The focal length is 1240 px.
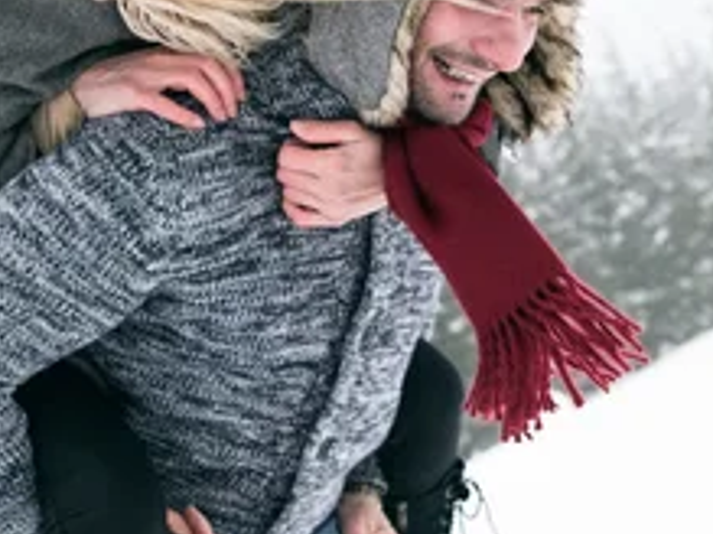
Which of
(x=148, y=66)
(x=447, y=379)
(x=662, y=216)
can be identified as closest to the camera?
(x=148, y=66)

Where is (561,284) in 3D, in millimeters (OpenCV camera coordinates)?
(303, 28, 1837)

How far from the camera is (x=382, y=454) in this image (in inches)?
93.2

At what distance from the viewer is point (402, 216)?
69.6 inches

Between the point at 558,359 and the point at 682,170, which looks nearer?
the point at 558,359

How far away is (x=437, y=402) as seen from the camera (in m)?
2.39

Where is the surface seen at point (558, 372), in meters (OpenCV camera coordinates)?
(0.30, 0.16, 1.83)

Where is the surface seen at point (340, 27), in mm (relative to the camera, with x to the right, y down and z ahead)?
(-23, -328, 1727)

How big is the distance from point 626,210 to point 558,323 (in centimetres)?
2540

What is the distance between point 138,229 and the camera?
1.66 metres

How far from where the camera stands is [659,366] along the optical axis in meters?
11.6

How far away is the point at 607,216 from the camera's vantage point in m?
26.3

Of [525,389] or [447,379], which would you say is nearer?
[525,389]

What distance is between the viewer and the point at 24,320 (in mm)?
1639

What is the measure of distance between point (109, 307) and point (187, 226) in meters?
0.15

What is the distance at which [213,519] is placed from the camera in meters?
1.90

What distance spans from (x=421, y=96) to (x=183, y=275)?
16.7 inches

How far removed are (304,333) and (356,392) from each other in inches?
5.9

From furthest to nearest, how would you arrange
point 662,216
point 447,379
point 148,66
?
point 662,216 > point 447,379 > point 148,66

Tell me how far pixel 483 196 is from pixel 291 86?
1.05 ft

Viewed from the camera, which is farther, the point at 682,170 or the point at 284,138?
the point at 682,170

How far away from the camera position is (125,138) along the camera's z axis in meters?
1.67

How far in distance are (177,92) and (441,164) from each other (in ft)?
1.25
